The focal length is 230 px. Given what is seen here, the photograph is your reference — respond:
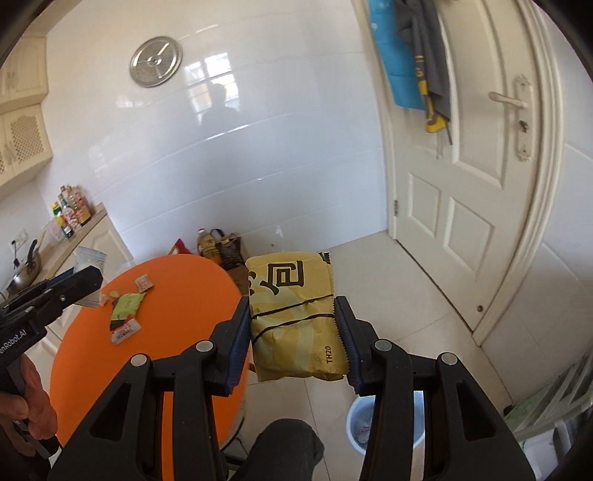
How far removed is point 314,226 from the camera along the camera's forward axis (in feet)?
4.616

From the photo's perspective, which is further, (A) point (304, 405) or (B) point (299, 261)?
(A) point (304, 405)

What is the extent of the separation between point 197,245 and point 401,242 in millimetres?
1252

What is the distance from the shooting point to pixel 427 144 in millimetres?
792

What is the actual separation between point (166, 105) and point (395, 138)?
118.4cm

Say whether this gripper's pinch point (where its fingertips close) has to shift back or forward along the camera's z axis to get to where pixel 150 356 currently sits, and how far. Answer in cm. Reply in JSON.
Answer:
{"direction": "forward", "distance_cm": 15.3}

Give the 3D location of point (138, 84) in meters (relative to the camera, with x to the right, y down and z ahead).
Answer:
(-0.766, -0.808, 0.749)

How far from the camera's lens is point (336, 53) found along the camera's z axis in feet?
2.806

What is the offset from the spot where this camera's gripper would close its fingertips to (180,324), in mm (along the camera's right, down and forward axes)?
(-182, 96, 201)

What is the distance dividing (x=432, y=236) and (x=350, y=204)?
0.546 metres

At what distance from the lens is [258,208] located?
4.160ft

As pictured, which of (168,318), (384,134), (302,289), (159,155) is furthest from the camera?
(384,134)

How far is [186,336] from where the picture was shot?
0.308 m

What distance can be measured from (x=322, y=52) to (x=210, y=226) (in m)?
1.150

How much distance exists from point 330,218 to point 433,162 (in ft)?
2.375

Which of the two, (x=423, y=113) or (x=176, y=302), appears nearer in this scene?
(x=176, y=302)

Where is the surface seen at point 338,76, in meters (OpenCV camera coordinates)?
(0.248, -0.863, 0.931)

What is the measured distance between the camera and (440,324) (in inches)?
34.21

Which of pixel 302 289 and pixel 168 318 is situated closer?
pixel 302 289

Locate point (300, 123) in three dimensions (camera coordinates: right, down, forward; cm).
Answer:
(5.1, -61.3, 105.4)

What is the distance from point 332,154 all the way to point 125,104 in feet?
3.874

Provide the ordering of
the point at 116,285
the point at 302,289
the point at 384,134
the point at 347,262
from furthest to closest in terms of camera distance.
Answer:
the point at 347,262 → the point at 384,134 → the point at 116,285 → the point at 302,289

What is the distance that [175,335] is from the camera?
12.30 inches

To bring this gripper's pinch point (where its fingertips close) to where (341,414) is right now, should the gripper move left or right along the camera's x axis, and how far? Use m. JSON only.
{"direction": "right", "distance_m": 0.194}

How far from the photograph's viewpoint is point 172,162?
3.385 ft

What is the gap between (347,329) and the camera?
0.297 ft

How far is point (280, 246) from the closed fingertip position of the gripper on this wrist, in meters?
1.308
